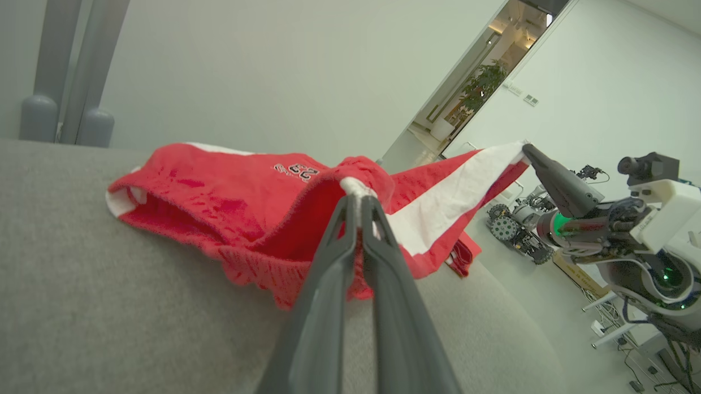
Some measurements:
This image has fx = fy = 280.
Input: How far is the open doorway near 481,86 from where the picture was taken in meters? Reply in plain English.
Output: The depth of the open doorway near 481,86 is 3.85 metres.
Input: Find the depth of the surface at 392,57. (Unit: meters) Reply in plain English.
Output: The surface at 392,57 has a depth from the camera of 0.76 metres.
Input: Tell me the distance from the viewpoint to the surface at 584,17. (Unit: meters) Reply in plain English.
Output: The surface at 584,17 lies at roughly 2.95 metres from the camera.
Input: What's the distance to the surface at 387,42 from the camera position in meters? Reply in plain English.
Output: In this image, the depth of the surface at 387,42 is roughly 0.71 metres.
Input: dist the surface at 46,295 to the surface at 454,122 in meters? Reply in plain English.
Output: From the surface at 46,295 to the surface at 454,122 it is 4.53 metres.
Input: camera to the surface at 357,101 distance pls
(Unit: meters) Reply in plain English.
Output: The distance from the camera to the surface at 357,101 comes out to 0.81 metres.
